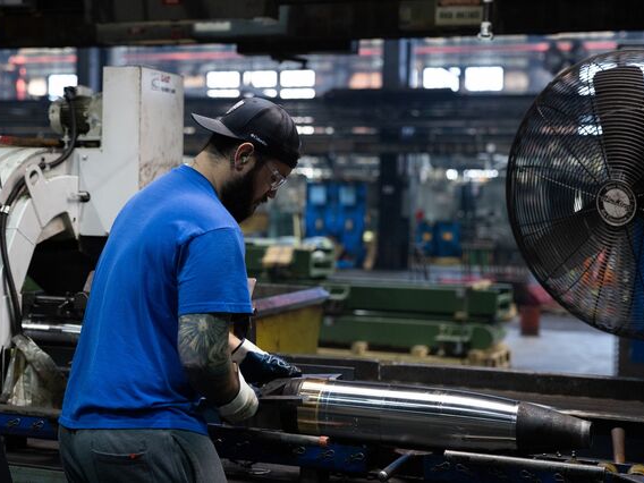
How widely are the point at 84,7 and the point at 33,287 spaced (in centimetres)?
159

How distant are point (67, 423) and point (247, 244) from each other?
7.25 meters

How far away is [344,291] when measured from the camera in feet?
25.8

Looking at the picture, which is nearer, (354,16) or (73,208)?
(73,208)

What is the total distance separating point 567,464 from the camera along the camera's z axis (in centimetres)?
220

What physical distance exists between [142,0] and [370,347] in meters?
4.21

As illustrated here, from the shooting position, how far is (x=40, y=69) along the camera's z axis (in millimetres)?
19292

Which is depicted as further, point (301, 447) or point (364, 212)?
point (364, 212)

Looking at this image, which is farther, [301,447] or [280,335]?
[280,335]

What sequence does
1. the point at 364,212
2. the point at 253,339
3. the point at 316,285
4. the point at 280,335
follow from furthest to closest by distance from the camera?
the point at 364,212, the point at 316,285, the point at 280,335, the point at 253,339

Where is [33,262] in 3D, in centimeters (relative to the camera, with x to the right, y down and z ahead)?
(-123, 9, 393)

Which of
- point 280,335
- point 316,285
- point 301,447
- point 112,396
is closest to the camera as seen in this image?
point 112,396

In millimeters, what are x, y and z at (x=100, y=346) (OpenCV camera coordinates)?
(-423, 200, 1761)

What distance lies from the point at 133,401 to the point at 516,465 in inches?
38.7

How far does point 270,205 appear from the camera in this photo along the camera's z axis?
17.5 metres

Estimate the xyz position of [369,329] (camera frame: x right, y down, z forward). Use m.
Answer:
(0.39, 0.72, 7.60)

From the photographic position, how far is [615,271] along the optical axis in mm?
2677

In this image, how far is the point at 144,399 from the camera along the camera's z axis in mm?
1741

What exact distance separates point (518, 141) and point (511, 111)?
10.0 m

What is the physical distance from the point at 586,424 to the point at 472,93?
11.1 m

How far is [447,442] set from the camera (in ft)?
7.55

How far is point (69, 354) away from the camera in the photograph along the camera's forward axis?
357 cm

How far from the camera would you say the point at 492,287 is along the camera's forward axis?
808 centimetres
